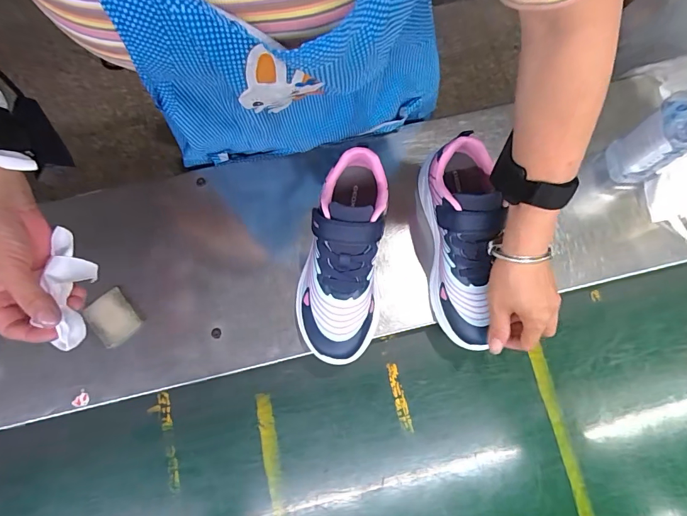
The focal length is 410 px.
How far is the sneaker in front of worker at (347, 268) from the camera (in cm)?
45.4
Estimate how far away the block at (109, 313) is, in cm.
49.0
